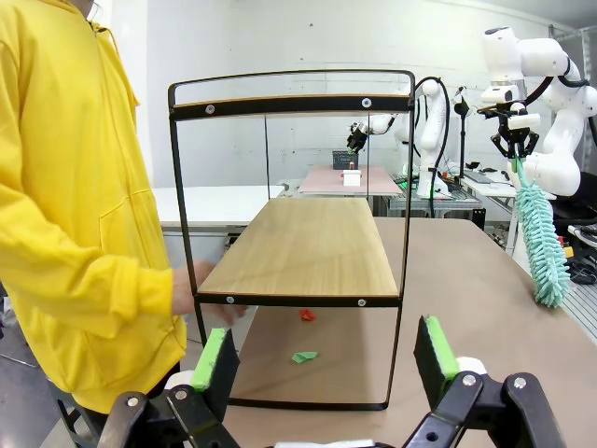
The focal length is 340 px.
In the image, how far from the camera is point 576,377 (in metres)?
0.345

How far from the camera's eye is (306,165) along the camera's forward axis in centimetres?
343.4

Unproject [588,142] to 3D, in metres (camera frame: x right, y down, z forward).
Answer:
(3.023, -1.057, 2.571)

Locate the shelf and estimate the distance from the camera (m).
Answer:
(308,246), 0.430 m

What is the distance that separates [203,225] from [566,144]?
1188 millimetres

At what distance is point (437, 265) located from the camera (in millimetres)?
735

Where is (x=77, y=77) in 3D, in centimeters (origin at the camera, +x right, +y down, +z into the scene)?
(-31.1, -22.4, 34.6)

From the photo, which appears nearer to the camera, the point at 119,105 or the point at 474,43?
the point at 119,105

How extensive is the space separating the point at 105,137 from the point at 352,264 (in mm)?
395

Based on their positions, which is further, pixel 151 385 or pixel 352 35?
pixel 352 35

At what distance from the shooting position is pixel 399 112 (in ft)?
0.814

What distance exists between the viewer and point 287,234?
0.472 m

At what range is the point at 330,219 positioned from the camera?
1.759 feet

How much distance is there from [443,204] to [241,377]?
1.797m

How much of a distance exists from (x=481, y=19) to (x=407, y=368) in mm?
3824

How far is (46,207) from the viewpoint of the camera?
337 mm

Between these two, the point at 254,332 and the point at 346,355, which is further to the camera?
the point at 254,332

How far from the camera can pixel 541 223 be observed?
559 millimetres
